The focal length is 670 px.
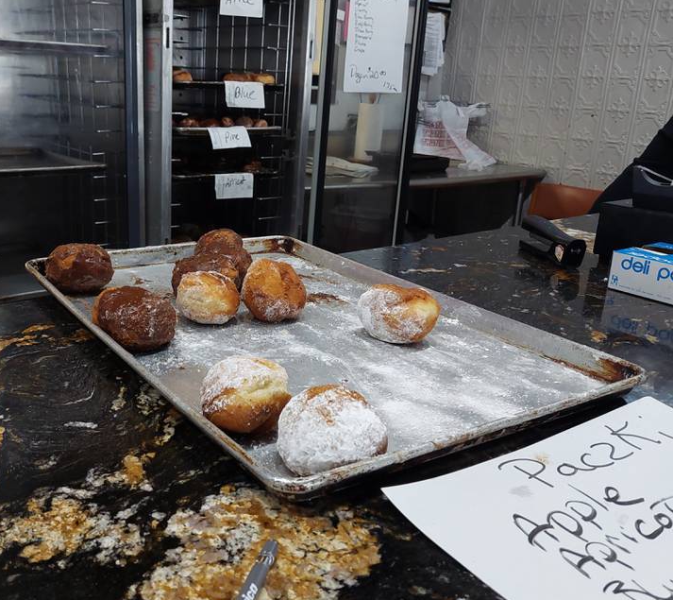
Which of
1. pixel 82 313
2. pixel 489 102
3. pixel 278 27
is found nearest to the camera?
pixel 82 313

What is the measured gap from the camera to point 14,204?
310 centimetres

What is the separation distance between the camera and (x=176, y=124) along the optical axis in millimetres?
3275

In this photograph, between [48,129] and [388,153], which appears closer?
[48,129]

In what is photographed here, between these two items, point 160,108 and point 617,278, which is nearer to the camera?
point 617,278

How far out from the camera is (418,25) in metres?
3.68

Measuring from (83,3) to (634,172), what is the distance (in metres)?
2.39

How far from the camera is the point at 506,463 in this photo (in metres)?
0.74

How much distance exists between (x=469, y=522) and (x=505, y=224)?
162 inches

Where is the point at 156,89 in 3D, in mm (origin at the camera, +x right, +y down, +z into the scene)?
(-760, -888, 2797)

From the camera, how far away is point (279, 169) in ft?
11.4

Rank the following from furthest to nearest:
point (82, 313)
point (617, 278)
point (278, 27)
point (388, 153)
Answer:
1. point (388, 153)
2. point (278, 27)
3. point (617, 278)
4. point (82, 313)

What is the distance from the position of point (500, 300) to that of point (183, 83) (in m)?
1.94

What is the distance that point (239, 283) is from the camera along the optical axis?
1.26 metres

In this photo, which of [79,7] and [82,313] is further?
[79,7]

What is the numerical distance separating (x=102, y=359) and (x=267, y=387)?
333 mm

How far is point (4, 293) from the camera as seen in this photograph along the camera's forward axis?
291 centimetres

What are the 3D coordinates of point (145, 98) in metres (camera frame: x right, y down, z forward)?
(-0.83, -0.87, 2.87)

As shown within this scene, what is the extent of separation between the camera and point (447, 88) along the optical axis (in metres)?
4.87

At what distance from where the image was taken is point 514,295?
150cm

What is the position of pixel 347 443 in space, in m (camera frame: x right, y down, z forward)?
(0.01, 0.15, 0.68)

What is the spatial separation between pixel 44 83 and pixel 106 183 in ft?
1.71

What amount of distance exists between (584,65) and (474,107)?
746 millimetres
